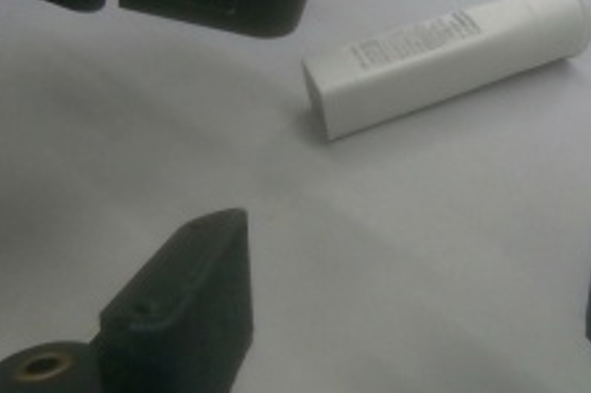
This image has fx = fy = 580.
I'm about to grab the tube. How wide is it? In cm, please. Leave out the unit.
=> 2.4
The tube — real length? In cm, please. Leave out the unit.
=> 9.0
I'd like the distance from the camera to the tube. In cm, please. Leave out the unit.
=> 16.9
